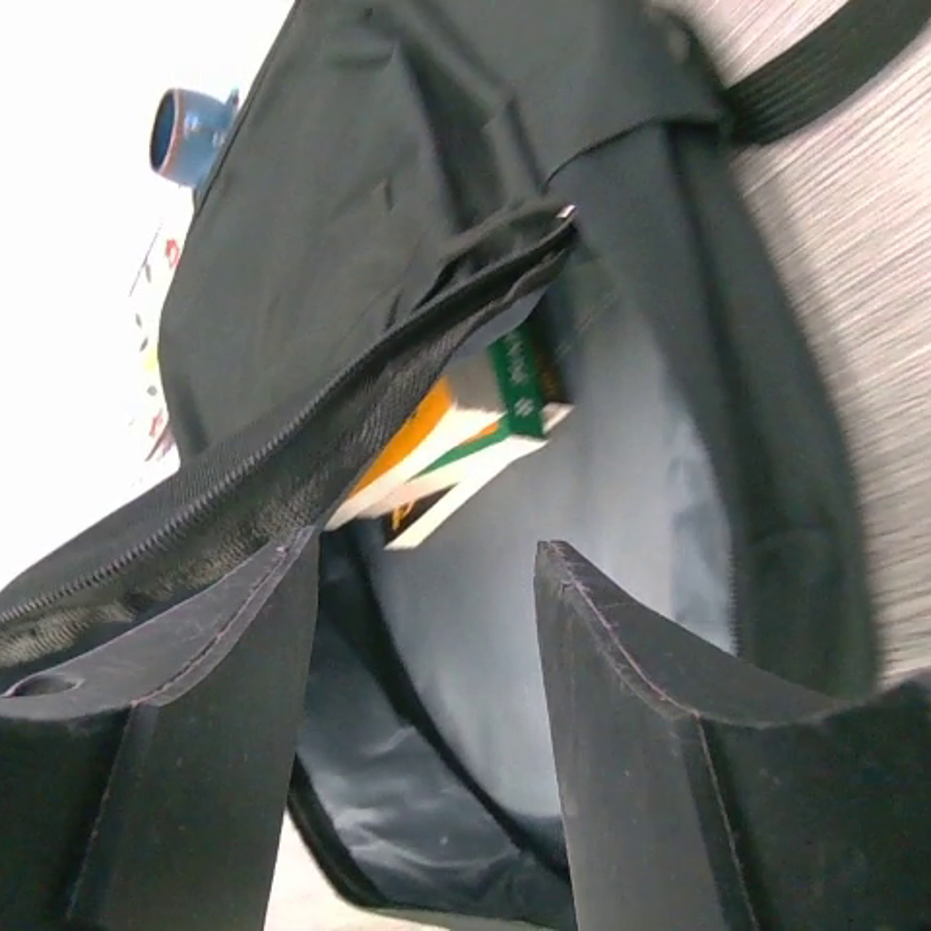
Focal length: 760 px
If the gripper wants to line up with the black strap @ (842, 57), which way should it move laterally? right
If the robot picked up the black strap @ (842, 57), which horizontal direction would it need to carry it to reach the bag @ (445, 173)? left
